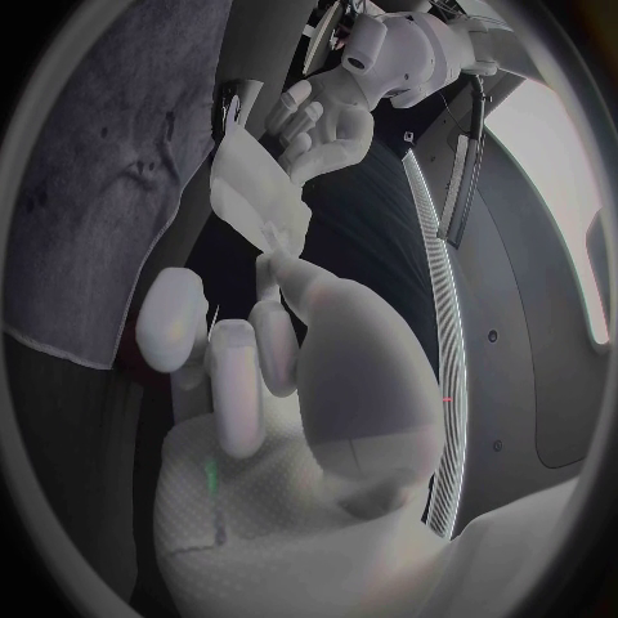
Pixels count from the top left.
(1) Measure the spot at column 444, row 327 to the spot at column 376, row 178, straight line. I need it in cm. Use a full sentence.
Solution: The real-world distance between the spot at column 444, row 327 and the spot at column 376, row 178 is approximately 115.0 cm.
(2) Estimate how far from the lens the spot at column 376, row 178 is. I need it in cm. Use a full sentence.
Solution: The z-distance from the camera to the spot at column 376, row 178 is 129.8 cm.
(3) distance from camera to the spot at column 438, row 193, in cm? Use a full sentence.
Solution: The estimated depth of the spot at column 438, row 193 from the camera is 120.7 cm.
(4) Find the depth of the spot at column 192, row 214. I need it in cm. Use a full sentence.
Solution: Looking through the camera, the spot at column 192, row 214 is about 27.2 cm away.
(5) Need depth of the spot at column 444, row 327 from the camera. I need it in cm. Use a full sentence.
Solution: The picture puts the spot at column 444, row 327 at a depth of 104.5 cm.
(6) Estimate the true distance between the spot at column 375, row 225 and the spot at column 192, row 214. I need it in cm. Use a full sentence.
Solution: Going straight from the spot at column 375, row 225 to the spot at column 192, row 214 covers 116.1 cm.
